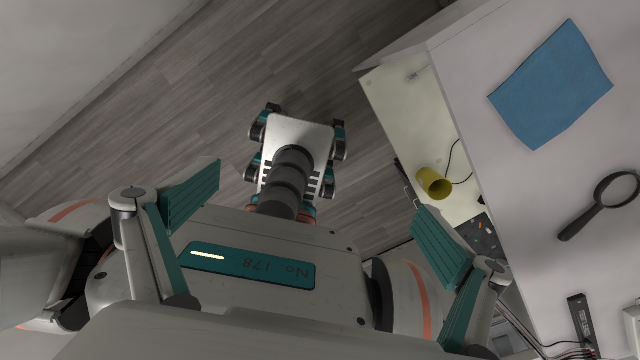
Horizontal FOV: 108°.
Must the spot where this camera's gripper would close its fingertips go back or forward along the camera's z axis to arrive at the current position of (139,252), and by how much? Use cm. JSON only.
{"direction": "back", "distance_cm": 8.8}

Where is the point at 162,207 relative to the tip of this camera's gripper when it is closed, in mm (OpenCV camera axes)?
(-74, 1, -62)

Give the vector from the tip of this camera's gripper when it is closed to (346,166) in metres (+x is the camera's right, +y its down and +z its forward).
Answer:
(0.190, -0.108, 1.515)

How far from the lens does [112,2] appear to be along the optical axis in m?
0.950

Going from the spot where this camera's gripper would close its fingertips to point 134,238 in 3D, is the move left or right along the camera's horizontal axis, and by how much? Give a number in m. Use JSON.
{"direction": "left", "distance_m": 0.071}

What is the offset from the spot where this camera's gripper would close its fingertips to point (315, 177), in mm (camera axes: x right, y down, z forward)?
(-22, -23, 950)

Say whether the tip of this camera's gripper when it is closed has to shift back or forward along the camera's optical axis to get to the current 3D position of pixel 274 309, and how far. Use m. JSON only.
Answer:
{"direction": "forward", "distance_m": 0.144}

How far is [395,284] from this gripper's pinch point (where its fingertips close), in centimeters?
28.4

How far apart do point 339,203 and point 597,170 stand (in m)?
1.398

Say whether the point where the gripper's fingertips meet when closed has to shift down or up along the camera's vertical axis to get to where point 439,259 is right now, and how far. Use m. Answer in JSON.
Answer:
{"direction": "down", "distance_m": 0.035}

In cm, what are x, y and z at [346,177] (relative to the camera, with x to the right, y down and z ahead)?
(19.4, -1.8, 172.0)

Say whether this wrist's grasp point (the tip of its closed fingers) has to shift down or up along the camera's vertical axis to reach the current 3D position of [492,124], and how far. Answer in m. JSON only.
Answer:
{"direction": "up", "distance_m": 0.119}

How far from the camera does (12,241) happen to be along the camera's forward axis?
0.248m

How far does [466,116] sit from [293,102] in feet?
4.011

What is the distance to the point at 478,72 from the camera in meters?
0.419

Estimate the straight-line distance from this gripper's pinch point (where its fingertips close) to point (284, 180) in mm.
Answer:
589

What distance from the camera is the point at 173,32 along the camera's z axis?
137.5cm

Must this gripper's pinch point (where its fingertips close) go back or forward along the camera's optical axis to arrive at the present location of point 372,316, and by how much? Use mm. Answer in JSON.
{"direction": "forward", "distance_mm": 180}

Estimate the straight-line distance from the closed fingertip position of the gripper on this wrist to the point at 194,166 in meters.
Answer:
0.084

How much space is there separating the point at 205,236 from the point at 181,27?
149.8 cm
